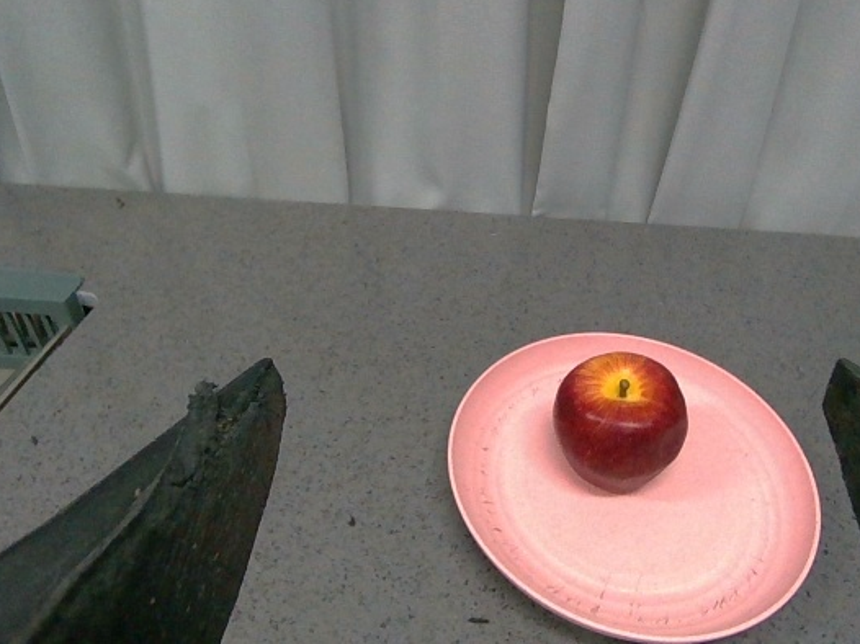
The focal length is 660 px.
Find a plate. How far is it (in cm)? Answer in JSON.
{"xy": [690, 558], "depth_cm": 37.2}
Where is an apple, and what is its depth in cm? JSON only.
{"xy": [622, 415], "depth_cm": 37.2}
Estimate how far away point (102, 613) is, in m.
0.060
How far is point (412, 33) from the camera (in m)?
0.613
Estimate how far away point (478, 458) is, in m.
0.413
